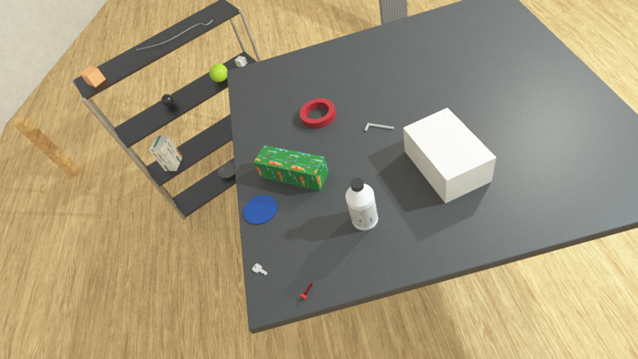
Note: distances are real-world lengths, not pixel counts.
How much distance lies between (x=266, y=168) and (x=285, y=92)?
38.1 centimetres

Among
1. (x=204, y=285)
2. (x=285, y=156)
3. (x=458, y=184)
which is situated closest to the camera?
(x=458, y=184)

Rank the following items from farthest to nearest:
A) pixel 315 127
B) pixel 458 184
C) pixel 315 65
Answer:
pixel 315 65 > pixel 315 127 > pixel 458 184

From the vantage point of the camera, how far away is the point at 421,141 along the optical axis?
3.439 ft

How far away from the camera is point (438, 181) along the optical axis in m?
1.010

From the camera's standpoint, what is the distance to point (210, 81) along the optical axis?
1987 mm

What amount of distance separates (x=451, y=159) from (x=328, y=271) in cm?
39.4

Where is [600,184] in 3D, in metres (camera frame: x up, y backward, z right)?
(-0.011, -0.981, 0.659)

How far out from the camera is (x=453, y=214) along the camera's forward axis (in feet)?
3.321

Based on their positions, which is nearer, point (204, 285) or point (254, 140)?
point (254, 140)

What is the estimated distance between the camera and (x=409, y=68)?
137.1cm

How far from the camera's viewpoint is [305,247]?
1.041 meters

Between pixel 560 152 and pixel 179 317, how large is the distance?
1.658 meters

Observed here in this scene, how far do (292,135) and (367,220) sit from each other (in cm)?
42.2

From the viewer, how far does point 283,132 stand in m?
1.310

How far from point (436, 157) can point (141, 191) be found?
196.1 centimetres

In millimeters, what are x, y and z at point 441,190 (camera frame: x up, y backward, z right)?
(-27, -1024, 298)

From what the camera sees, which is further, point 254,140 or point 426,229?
point 254,140

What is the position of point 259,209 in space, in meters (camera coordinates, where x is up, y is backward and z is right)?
(-0.080, -1.139, -0.162)

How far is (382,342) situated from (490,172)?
93.8 cm

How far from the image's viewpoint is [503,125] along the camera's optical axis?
1146mm

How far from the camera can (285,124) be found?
133.0cm
